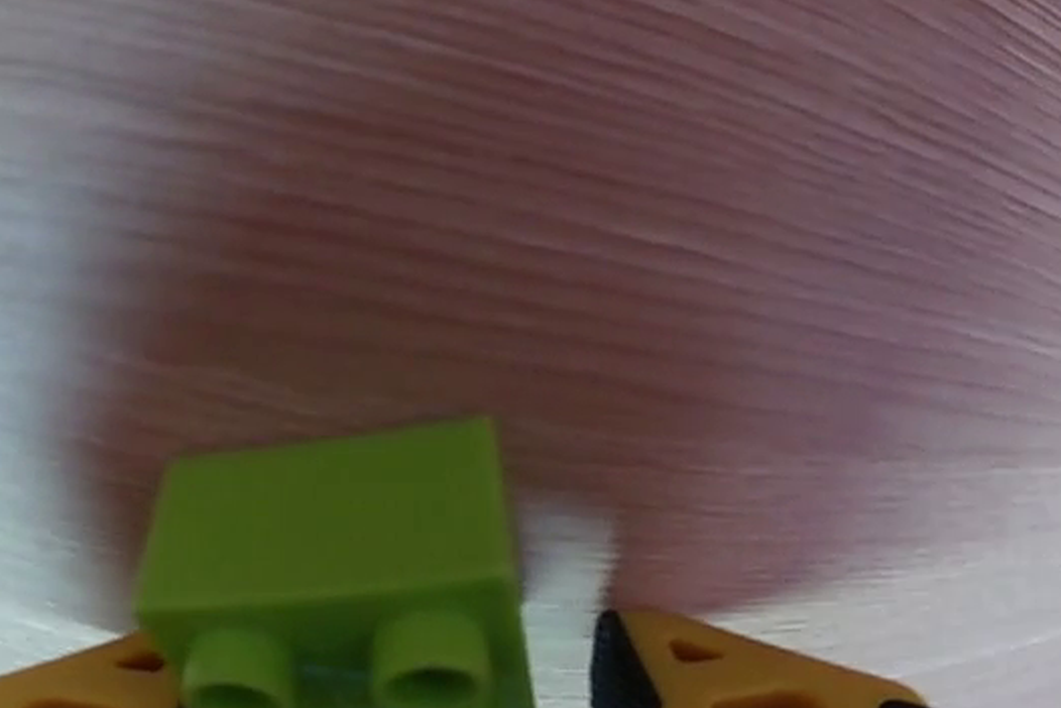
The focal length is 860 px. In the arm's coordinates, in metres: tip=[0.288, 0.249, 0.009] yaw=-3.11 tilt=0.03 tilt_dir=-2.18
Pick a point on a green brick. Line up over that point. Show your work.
Green brick: pixel (325, 543)
Going straight down, the gripper lands at: (424, 639)
Error right in the image ~ -0.009 m
Error up in the image ~ 0.031 m
Image right, in the arm's axes = (cos(yaw), sin(yaw)) = (cos(-3.11), sin(-3.11)) = (-1.000, -0.032)
Image up, in the arm's axes = (-sin(yaw), cos(yaw)) = (0.032, -1.000)
Move = error right * image right + error up * image up = -0.009 * (-1.000, -0.032) + 0.031 * (0.032, -1.000) = (0.010, -0.031) m
New position = tip + move = (0.288, 0.249) + (0.010, -0.031) = (0.298, 0.218) m
Distance to move = sqrt(0.010**2 + (-0.031)**2) = 0.033 m
Lined up before the move (within 0.02 m)? 0.033 >= 0.02, so no
